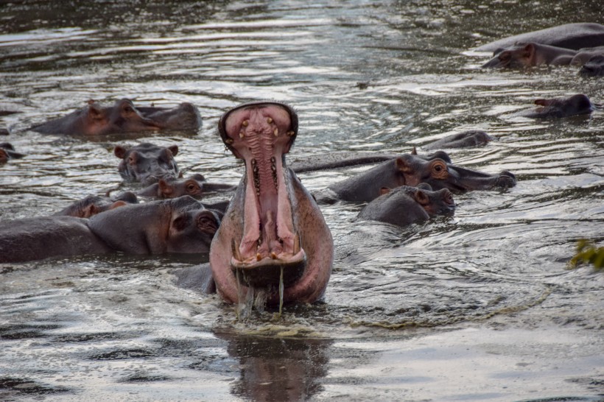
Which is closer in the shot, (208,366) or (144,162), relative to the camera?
(208,366)

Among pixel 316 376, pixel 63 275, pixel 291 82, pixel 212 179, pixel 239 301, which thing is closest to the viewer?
pixel 316 376

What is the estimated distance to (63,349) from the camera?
885 centimetres

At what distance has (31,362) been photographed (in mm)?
8492

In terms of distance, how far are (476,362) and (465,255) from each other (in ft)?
12.9

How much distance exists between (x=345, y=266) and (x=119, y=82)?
18.7m

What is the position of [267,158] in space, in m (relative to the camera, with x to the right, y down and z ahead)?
(-0.15, -0.19, 8.84)

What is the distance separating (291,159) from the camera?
62.7ft

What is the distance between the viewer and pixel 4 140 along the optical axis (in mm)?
22781

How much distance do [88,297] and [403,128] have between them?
424 inches

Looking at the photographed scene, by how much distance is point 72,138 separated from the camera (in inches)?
909

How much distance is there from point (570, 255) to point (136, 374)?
348 cm

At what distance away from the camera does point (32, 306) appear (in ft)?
34.4

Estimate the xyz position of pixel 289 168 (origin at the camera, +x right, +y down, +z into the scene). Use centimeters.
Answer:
(-6, -15, 921)

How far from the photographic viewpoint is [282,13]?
139ft

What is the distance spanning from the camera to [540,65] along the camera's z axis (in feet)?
89.6

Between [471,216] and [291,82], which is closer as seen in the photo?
[471,216]

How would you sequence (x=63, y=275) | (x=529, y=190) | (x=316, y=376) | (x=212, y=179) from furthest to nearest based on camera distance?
(x=212, y=179)
(x=529, y=190)
(x=63, y=275)
(x=316, y=376)

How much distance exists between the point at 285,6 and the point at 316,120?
21.5 meters

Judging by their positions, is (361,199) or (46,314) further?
(361,199)

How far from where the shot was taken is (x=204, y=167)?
19.4 metres

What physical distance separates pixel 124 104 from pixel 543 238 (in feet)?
41.3

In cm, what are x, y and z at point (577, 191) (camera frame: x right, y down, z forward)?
(195, -7, 1431)
